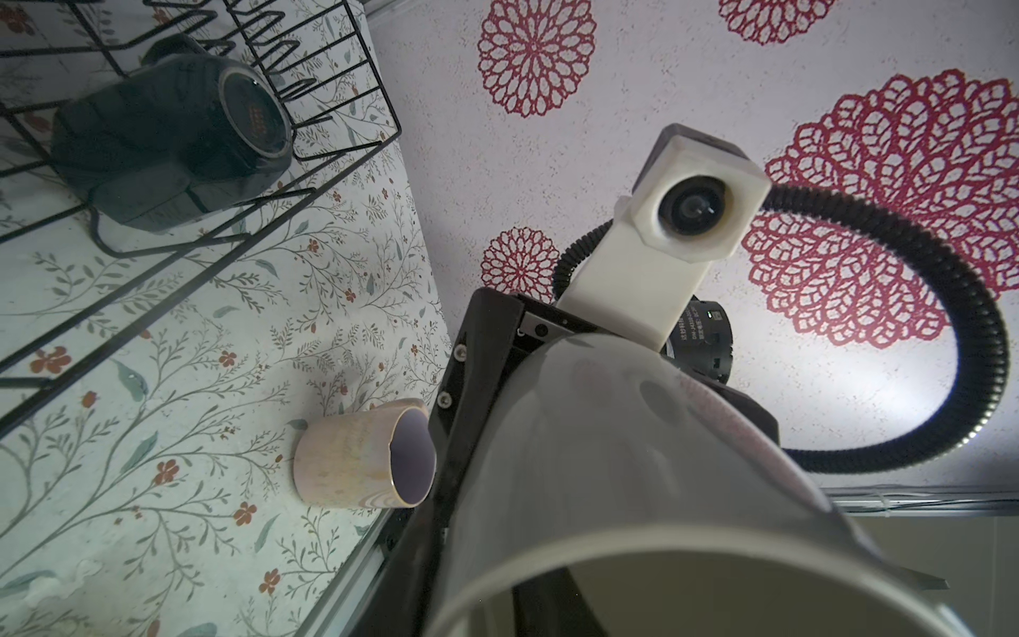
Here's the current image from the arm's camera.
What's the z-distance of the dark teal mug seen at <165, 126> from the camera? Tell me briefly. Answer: The distance from the camera to the dark teal mug seen at <165, 126> is 19.8 centimeters.
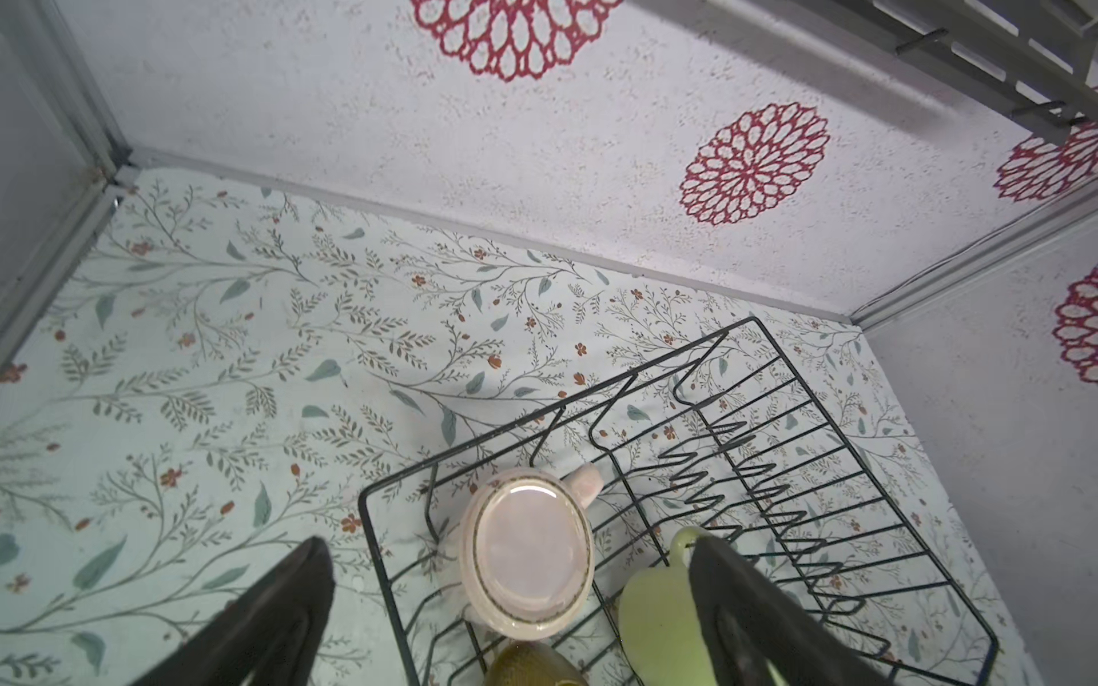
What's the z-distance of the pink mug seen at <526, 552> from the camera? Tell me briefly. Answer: The distance from the camera to the pink mug seen at <526, 552> is 21.9 centimeters.
